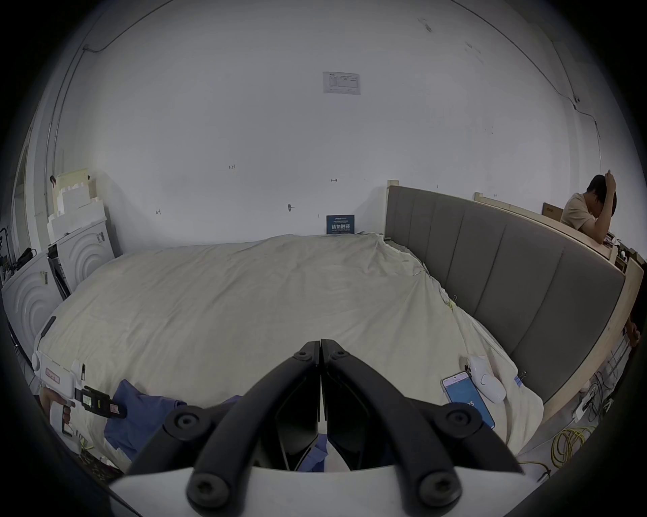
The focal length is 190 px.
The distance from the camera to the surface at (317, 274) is 69.2 cm.
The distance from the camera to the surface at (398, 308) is 48.4 cm.
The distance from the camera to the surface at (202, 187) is 99.7 cm.
